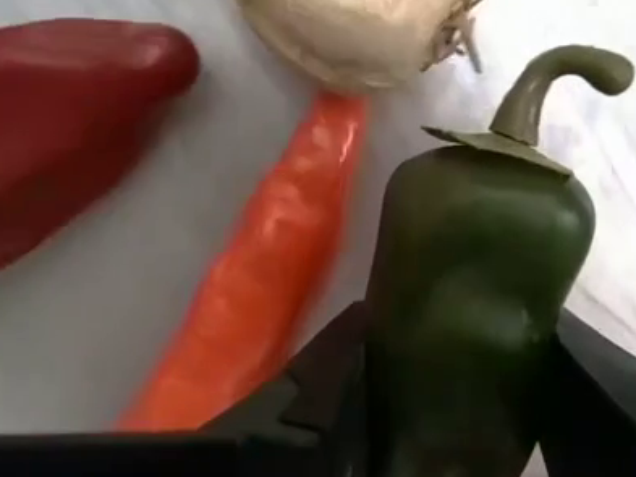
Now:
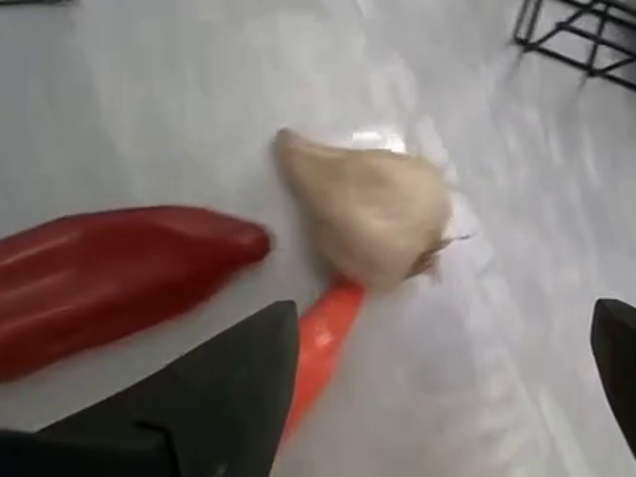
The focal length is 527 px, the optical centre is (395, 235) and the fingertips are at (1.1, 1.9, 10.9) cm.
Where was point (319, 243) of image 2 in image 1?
[267, 37]
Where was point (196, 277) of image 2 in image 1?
[104, 133]
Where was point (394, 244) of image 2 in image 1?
[382, 14]
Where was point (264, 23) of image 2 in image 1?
out of view
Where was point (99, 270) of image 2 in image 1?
out of view
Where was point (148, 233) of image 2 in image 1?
out of view
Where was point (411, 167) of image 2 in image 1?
out of view
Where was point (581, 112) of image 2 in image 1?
out of view
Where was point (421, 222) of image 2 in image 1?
out of view
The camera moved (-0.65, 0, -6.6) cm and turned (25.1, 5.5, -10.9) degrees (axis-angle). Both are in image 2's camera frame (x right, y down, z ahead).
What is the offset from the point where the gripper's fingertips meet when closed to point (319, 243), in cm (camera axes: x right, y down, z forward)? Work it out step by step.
Match in image 1: (267, 37)
Lens distortion: small
Without the rotation = (267, 37) rotated by (-25.1, -5.5, 10.9) degrees = (240, 249)
Parallax in x = 240 - 319 = -79 px
Pixels from centre = 240 - 395 = -155 px
Depth = (focal length * move right - pixels from centre * move ahead) / parallax = (527 * (-0.65) - (-155) * (-6.6)) / (-79) = (-342.55 - 1023) / (-79) = -1365.55 / (-79) = 17.3 cm
Right of the camera = (x - centre x) * depth / focal length = (319 - 395) * 17.3 / 527 = -2.5 cm
Down from the camera = (y - centre y) * depth / focal length = (243 - 235) * 17.3 / 527 = 0.3 cm
From the fingertips = (right, down, depth) - fingertips = (-2.5, 0.3, 17.3) - (1.1, 1.9, 10.9) = (-3.6, -1.6, 6.4) cm
Between the fingers? no
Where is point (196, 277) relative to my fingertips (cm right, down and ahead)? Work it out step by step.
Match in image 1: (104, 133)
Lens distortion: small
Without the rotation = (104, 133) rotated by (-25.1, -5.5, 10.9) degrees = (41, 305)
Parallax in x = 41 - 196 = -155 px
Pixels from centre = 41 - 395 = -354 px
Depth = (focal length * move right - pixels from centre * move ahead) / parallax = (527 * (-0.65) - (-354) * (-6.6)) / (-155) = (-342.55 - 2336.4) / (-155) = -2678.95 / (-155) = 17.3 cm
Right of the camera = (x - centre x) * depth / focal length = (196 - 395) * 17.3 / 527 = -6.5 cm
Down from the camera = (y - centre y) * depth / focal length = (277 - 235) * 17.3 / 527 = 1.4 cm
From the fingertips = (right, down, depth) - fingertips = (-6.5, 1.4, 17.3) - (1.1, 1.9, 10.9) = (-7.6, -0.5, 6.4) cm
Between the fingers? no
